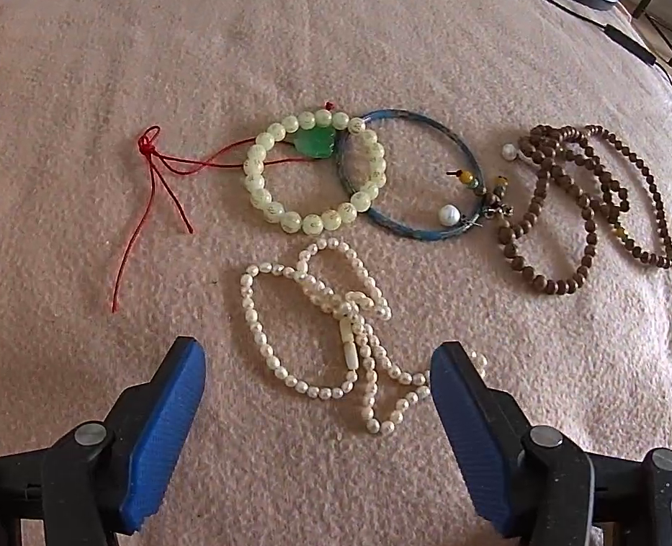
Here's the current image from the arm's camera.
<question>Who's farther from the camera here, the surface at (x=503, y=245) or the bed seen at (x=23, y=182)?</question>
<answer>surface at (x=503, y=245)</answer>
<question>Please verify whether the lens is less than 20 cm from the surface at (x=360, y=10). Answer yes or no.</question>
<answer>No</answer>
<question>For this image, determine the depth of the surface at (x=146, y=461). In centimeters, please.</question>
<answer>7.2</answer>
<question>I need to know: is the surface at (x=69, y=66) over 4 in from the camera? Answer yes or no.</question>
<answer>Yes</answer>
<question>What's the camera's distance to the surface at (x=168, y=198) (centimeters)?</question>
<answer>15.9</answer>
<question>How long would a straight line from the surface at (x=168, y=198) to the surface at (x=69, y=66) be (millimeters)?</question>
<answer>100</answer>
